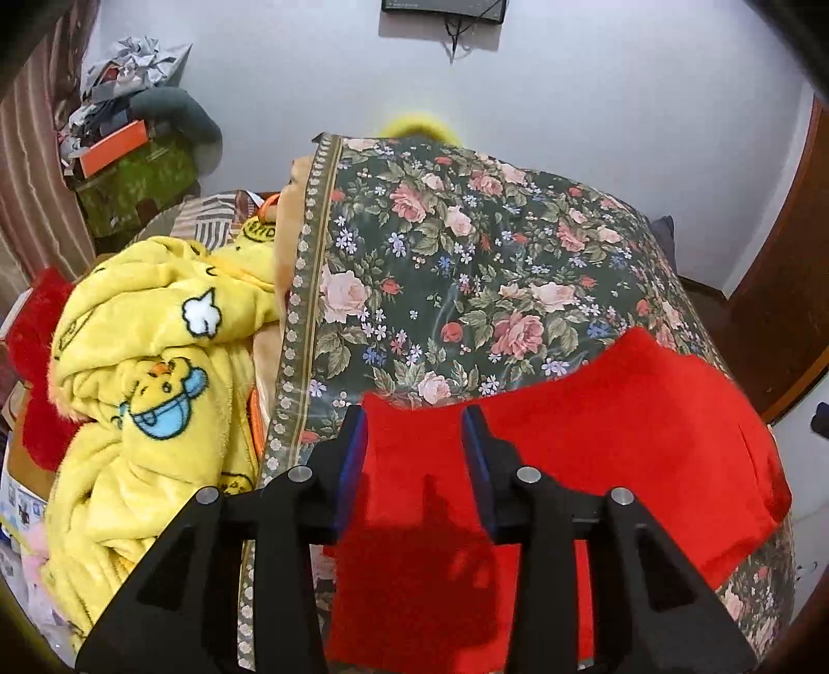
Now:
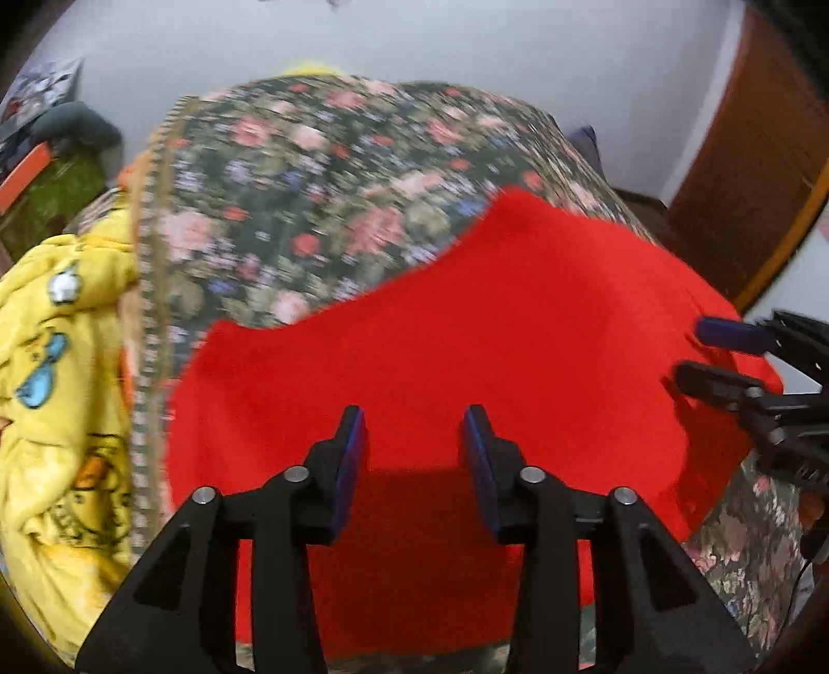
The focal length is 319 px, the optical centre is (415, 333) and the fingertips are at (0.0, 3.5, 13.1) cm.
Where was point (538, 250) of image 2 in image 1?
[649, 387]
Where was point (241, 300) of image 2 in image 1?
[389, 373]
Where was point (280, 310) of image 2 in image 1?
[424, 390]
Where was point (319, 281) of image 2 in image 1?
[463, 371]
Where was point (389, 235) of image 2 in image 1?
[528, 342]
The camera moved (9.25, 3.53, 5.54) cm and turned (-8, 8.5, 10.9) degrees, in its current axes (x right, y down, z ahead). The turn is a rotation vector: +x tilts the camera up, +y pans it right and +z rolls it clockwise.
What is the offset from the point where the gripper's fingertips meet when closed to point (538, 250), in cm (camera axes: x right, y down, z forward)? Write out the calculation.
In image 1: (649, 387)
Lens distortion: too large to triangulate
Depth by eye ≈ 19.2 cm
Right of the camera ≈ 8.0 cm
Down from the camera ≈ -5.4 cm
From the fingertips = (right, down, depth) − fingertips = (8.0, -5.4, 19.2) − (0.0, 3.5, 13.1) = (8.0, -8.9, 6.1) cm
Between the fingers? no
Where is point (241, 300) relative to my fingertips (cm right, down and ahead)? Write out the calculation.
In image 1: (389, 373)
Lens distortion: too large to triangulate
Depth by eye ≈ 26.9 cm
Right of the camera ≈ -16.5 cm
Down from the camera ≈ -3.1 cm
From the fingertips = (right, down, depth) − fingertips = (-16.5, -3.1, 26.9) − (0.0, 3.5, 13.1) = (-16.5, -6.6, 13.8) cm
Between the fingers? no
